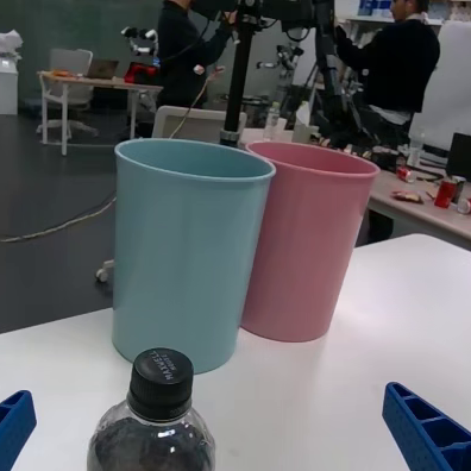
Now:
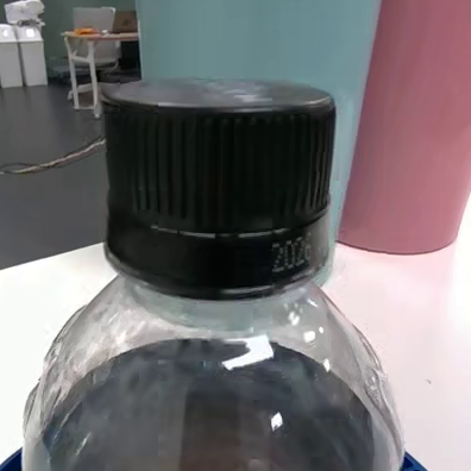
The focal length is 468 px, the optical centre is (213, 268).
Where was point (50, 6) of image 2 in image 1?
[28, 40]
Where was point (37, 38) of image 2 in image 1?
[12, 70]
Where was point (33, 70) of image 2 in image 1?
[5, 100]
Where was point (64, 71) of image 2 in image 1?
[35, 104]
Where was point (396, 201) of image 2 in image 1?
[283, 308]
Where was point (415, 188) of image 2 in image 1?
[296, 301]
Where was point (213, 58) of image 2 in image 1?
[160, 233]
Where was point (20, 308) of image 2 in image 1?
[17, 370]
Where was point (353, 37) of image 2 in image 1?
[246, 225]
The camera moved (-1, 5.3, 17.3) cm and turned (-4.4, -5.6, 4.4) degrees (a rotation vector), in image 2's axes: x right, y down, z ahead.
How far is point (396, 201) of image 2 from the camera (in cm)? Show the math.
In image 1: (283, 308)
Lens distortion: small
With the camera's turn undone = (283, 308) rotated by (4.4, 5.6, -4.4) degrees = (332, 265)
Parallax in x = 332 − 396 = -64 px
Pixels from centre = 332 − 213 = 119 px
Depth = (focal length × move right − pixels from centre × move ahead) ÷ parallax = (468 × (-1) − 119 × 17.3) ÷ (-64) = (-468 − 2058.7) ÷ (-64) = -2526.7 ÷ (-64) = 39.5 cm
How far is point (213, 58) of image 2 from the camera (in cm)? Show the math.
In image 1: (160, 233)
Lens distortion: small
With the camera's turn undone = (160, 233) rotated by (4.4, 5.6, -4.4) degrees = (202, 199)
Parallax in y = 199 − 58 = 141 px
Pixels from centre = 199 − 268 = -69 px
Depth = (focal length × move down − pixels from centre × move ahead) ÷ parallax = (468 × 5.3 − (-69) × 17.3) ÷ 141 = (2480.4 − (-1193.7)) ÷ 141 = 3674.1 ÷ 141 = 26.1 cm
